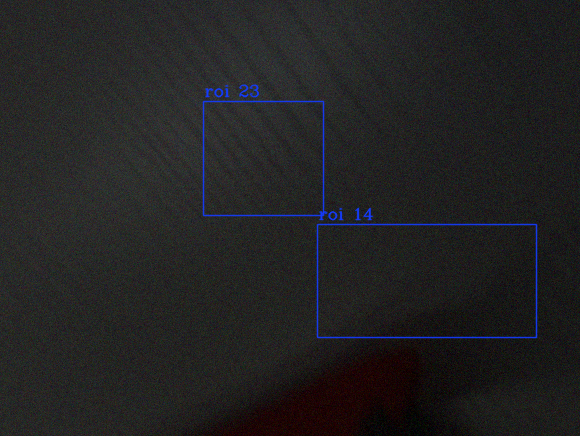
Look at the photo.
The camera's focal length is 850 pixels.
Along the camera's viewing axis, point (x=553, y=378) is 14.5 centimeters out.
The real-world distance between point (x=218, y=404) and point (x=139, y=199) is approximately 4.3 centimeters.
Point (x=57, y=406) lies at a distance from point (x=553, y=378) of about 10.1 centimeters.
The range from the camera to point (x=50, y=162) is 15.8 centimeters.
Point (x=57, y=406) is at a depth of 18.0 centimeters.
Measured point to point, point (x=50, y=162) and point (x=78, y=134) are 0.8 centimeters apart.
